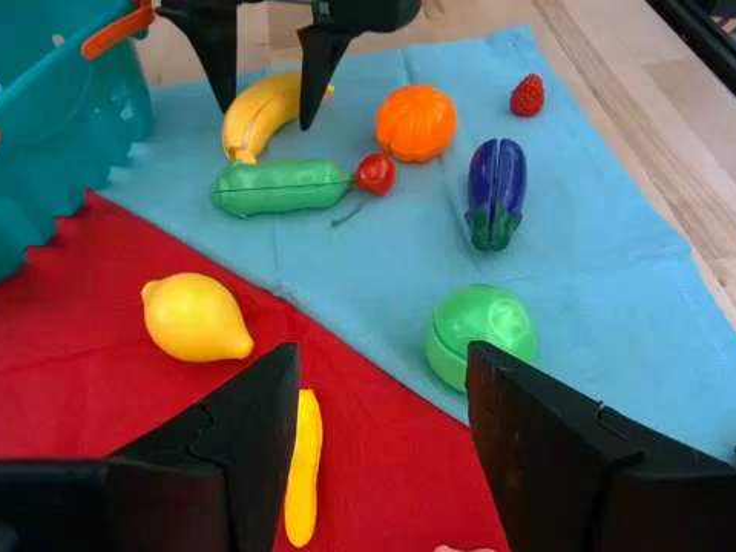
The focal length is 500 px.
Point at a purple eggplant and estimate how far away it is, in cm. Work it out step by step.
Location: (496, 178)
Edges: (467, 194), (522, 196)
Span in the image = sqrt((522 - 467)**2 + (196 - 194)**2) = 55 px
True span ~ 3.0 cm
Distance = focal length * true span / span in the image = 500 * 3.0 / 55 = 27.3 cm
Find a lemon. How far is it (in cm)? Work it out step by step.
Location: (192, 315)
Edges: (145, 322), (242, 313)
Span in the image = sqrt((242 - 145)**2 + (322 - 313)**2) = 97 px
True span ~ 4.7 cm
Distance = focal length * true span / span in the image = 500 * 4.7 / 97 = 24.2 cm
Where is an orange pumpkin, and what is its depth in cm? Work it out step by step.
Location: (417, 115)
Edges: (384, 101), (446, 143)
Span in the image = sqrt((446 - 384)**2 + (143 - 101)**2) = 75 px
True span ~ 4.9 cm
Distance = focal length * true span / span in the image = 500 * 4.9 / 75 = 32.7 cm
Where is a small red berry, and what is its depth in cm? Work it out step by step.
Location: (529, 92)
Edges: (527, 75), (527, 115)
Span in the image = 115 - 75 = 40 px
True span ~ 2.6 cm
Distance = focal length * true span / span in the image = 500 * 2.6 / 40 = 32.5 cm
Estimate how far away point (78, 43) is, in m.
0.270
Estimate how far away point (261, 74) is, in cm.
40.4
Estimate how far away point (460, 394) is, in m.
0.231
